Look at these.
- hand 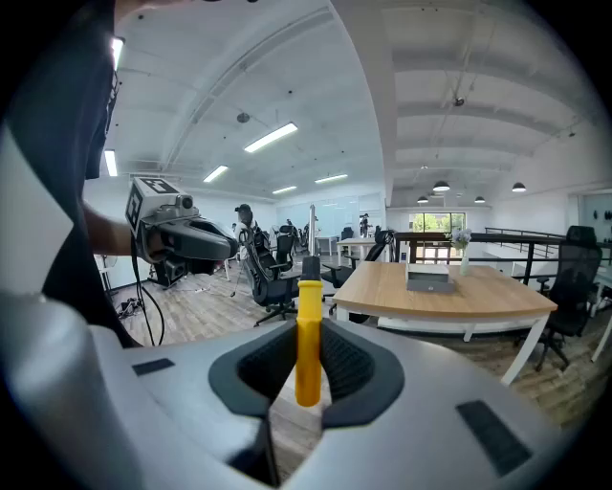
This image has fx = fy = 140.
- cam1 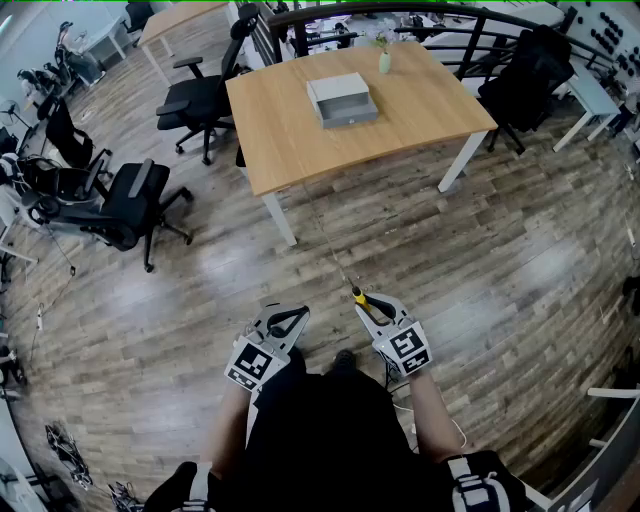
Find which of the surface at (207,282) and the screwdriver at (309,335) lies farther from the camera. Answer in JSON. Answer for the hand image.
{"answer": "surface at (207,282)"}
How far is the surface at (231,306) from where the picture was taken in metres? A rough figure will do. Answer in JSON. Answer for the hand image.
{"answer_m": 2.1}
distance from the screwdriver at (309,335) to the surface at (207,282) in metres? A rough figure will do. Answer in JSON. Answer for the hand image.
{"answer_m": 4.0}
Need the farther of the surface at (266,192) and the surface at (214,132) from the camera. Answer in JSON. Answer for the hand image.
{"answer": "surface at (266,192)"}
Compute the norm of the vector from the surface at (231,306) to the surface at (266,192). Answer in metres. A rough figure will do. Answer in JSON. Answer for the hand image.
{"answer_m": 5.6}
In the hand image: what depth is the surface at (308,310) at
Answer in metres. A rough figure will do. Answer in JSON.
{"answer_m": 0.1}
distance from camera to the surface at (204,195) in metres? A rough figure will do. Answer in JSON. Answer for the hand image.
{"answer_m": 4.4}
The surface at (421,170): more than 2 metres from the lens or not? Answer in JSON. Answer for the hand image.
{"answer": true}
